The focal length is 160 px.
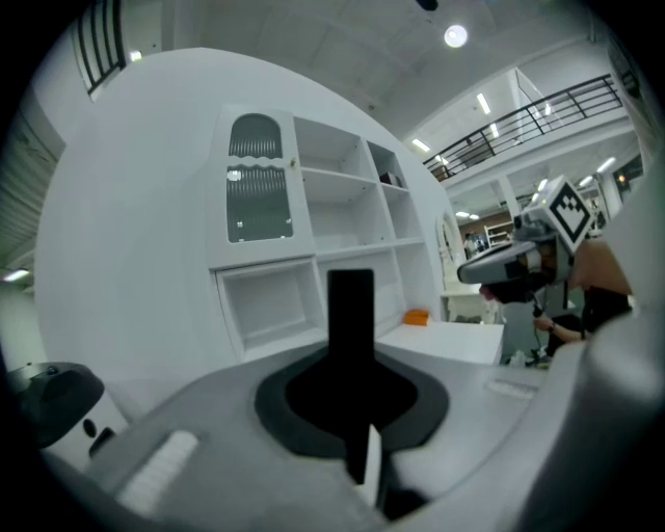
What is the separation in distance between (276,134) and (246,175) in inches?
8.91

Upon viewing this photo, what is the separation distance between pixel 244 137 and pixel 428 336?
45.67 inches

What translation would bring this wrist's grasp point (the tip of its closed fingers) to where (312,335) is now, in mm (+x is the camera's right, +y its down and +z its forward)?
(-87, 173, 366)

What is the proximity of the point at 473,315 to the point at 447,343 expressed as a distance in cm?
84.9

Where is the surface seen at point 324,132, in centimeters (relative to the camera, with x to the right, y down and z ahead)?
(-6.1, -67.0, 65.4)

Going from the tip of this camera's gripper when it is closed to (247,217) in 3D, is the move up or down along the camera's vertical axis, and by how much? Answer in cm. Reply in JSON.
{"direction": "up", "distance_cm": 18.5}

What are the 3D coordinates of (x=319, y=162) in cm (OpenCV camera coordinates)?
(-10.4, -61.7, 84.6)

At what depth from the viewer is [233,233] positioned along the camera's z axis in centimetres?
37.1

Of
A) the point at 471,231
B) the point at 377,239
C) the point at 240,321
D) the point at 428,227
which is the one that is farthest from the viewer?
the point at 471,231

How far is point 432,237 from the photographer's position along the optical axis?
139.1 cm

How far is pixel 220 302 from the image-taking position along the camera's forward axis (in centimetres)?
34.0

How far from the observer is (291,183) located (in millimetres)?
471

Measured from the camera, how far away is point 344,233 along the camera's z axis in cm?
86.0

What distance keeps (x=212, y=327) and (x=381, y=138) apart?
1902 millimetres

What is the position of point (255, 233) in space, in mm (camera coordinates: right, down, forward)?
(-225, -87, 400)

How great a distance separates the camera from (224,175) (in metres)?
0.369

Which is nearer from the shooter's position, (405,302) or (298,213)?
(298,213)

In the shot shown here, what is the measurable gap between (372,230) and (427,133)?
16.347ft

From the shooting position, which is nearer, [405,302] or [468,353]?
[468,353]

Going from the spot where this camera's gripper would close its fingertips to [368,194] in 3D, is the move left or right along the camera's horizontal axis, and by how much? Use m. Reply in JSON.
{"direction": "right", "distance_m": 0.155}

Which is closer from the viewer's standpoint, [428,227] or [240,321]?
[240,321]

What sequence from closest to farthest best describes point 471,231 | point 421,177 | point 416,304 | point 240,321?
point 240,321, point 416,304, point 421,177, point 471,231

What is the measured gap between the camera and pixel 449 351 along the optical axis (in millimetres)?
515

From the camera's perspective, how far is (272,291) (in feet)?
2.067

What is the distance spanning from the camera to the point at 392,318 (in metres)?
0.932

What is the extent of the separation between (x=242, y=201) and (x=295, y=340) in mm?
446

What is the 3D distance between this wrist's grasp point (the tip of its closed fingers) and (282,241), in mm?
380
